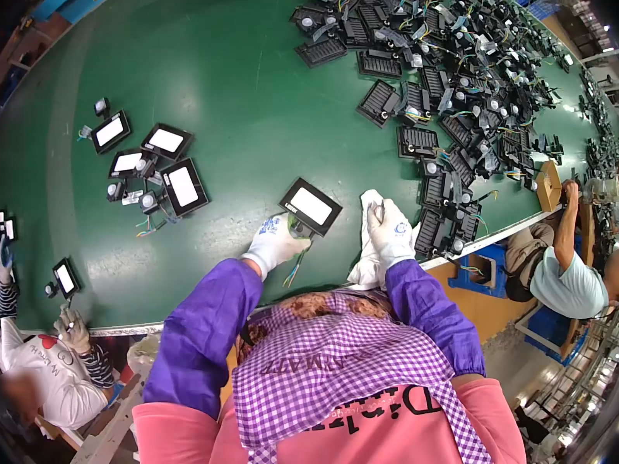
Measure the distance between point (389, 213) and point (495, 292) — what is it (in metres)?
1.052

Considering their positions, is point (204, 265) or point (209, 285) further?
point (204, 265)

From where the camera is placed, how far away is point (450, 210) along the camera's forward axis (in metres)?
0.483

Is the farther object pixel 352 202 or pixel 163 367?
pixel 352 202

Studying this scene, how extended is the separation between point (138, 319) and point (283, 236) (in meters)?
0.453

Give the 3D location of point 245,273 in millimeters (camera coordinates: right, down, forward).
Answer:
(-92, 60, 333)

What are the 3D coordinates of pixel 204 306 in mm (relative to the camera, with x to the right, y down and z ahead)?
(-142, 100, 289)

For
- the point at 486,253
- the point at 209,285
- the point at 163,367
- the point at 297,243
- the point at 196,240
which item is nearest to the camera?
the point at 163,367

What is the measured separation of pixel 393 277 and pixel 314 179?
0.253 meters

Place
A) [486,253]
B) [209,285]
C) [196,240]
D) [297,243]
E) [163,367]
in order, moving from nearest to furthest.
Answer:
[163,367] → [209,285] → [297,243] → [196,240] → [486,253]

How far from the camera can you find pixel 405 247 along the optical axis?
462 mm

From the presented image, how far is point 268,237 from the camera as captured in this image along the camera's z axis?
0.387m

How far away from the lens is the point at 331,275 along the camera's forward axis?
1.658 ft

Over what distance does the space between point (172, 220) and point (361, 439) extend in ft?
1.540

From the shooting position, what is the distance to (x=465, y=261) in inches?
46.68

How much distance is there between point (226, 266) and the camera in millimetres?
350

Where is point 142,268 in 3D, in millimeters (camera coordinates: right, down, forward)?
(-395, 85, 458)

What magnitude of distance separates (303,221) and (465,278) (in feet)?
4.148

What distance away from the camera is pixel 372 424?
0.154m

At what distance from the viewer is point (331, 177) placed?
19.27 inches

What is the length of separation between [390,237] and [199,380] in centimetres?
40.0

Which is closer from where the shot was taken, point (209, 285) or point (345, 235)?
point (209, 285)

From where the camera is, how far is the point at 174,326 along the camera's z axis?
10.06 inches
